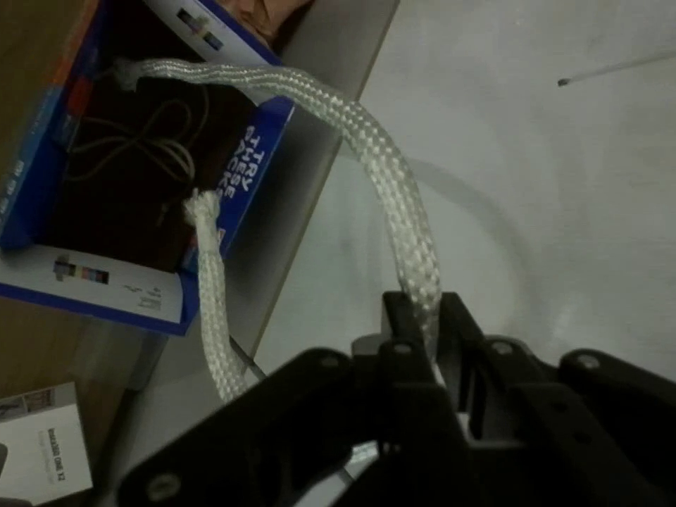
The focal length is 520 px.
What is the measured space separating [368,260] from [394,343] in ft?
0.754

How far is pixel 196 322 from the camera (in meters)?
0.549

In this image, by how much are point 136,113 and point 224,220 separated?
226mm

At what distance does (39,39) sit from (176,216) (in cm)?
22.5

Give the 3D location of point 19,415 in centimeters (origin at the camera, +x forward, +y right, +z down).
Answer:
(53.4, -33.4, 17.0)

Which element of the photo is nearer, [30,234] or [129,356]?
[30,234]

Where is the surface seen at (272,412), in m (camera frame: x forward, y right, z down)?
(0.101, -0.013, 0.031)

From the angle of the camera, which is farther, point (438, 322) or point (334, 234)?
point (334, 234)

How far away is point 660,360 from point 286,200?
1.110ft

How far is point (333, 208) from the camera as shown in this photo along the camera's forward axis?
418 mm

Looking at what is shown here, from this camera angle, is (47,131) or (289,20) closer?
(47,131)

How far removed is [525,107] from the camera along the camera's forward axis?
0.296m

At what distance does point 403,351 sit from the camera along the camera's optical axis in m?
0.127

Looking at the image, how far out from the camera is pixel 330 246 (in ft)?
1.309

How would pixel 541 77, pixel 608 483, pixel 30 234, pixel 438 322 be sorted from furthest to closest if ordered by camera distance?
pixel 30 234 > pixel 541 77 > pixel 438 322 > pixel 608 483

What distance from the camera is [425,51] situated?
389mm

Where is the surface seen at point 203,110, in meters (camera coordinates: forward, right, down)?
(0.600, -0.157, -0.167)

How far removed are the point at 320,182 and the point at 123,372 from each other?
37.8 centimetres

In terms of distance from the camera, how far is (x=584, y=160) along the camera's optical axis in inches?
10.06

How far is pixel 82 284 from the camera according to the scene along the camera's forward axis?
0.373m

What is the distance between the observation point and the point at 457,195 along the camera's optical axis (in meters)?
0.316

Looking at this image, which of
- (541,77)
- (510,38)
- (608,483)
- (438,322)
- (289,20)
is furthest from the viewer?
(289,20)

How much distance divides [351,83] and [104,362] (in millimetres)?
439
